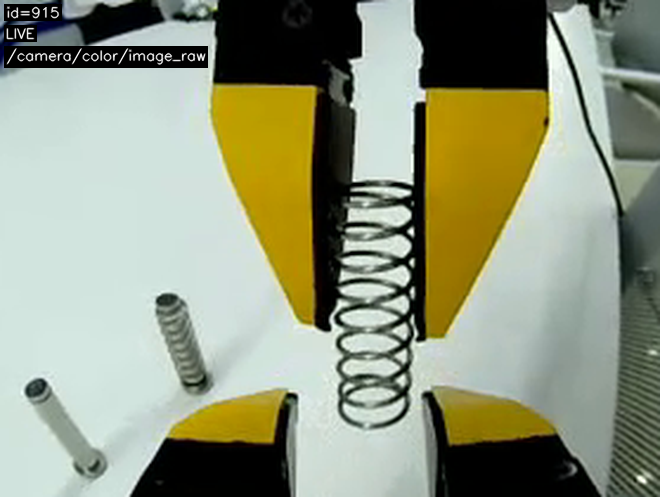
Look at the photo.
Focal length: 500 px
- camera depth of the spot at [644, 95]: 109.0 centimeters.
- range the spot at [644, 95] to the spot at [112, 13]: 171.6 centimeters.
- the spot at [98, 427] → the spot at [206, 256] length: 15.0 centimeters.
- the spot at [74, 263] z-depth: 33.7 centimeters.
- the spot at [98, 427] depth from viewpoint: 22.3 centimeters.
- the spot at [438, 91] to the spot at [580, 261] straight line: 28.2 centimeters.
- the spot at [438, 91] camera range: 7.4 centimeters.
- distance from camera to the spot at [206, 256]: 34.1 centimeters.
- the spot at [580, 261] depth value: 30.9 centimeters.
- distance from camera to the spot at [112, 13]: 149.9 centimeters.
